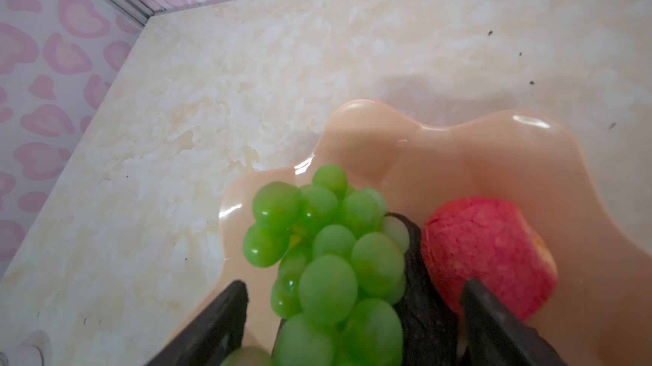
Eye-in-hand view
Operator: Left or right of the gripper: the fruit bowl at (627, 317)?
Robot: right
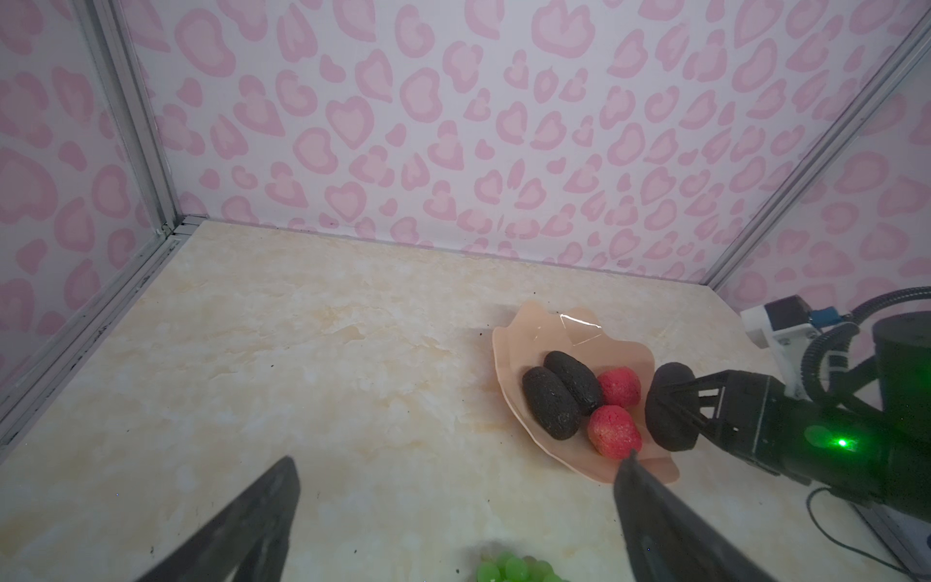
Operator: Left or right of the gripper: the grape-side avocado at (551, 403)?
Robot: right
